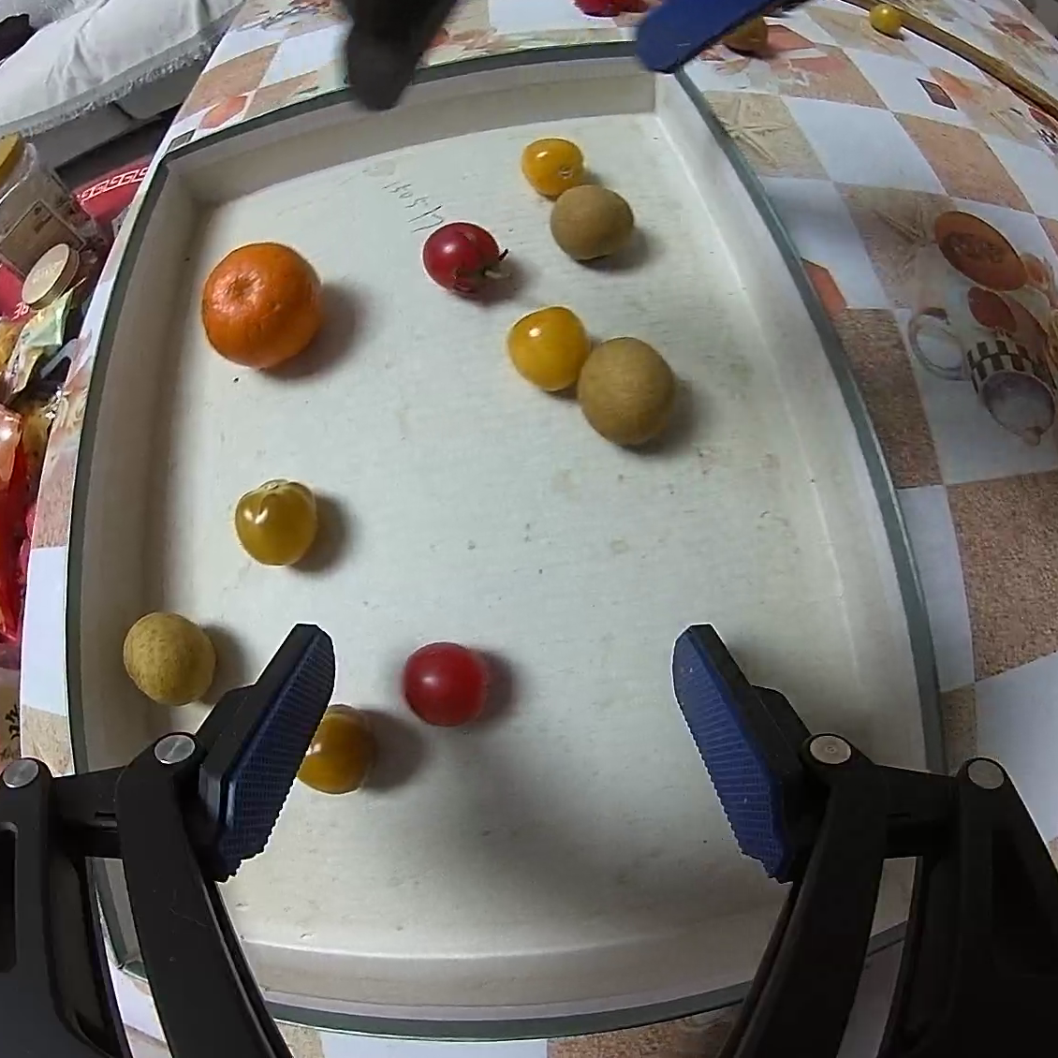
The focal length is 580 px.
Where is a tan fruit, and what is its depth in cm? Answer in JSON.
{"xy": [624, 388], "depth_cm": 13.3}
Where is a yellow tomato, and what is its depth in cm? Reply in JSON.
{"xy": [546, 341], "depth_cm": 14.4}
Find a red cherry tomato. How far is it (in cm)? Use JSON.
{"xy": [442, 680], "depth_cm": 12.1}
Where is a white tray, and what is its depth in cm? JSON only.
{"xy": [541, 870], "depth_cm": 12.0}
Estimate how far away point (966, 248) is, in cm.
16.6
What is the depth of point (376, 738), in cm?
13.4
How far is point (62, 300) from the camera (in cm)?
35.6
